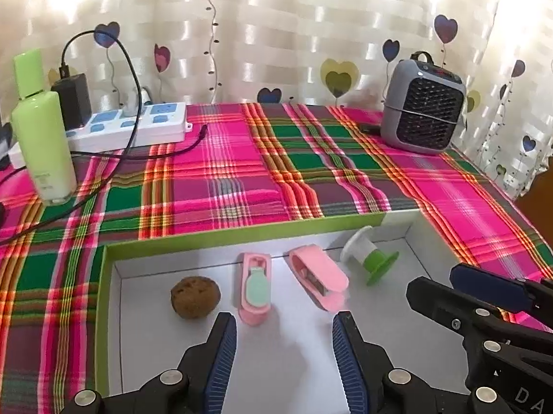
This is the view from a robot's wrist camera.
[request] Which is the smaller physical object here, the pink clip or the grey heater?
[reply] pink clip
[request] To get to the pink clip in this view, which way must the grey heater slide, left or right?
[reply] left
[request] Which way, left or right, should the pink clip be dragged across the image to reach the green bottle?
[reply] left
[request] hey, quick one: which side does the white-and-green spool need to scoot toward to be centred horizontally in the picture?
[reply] left
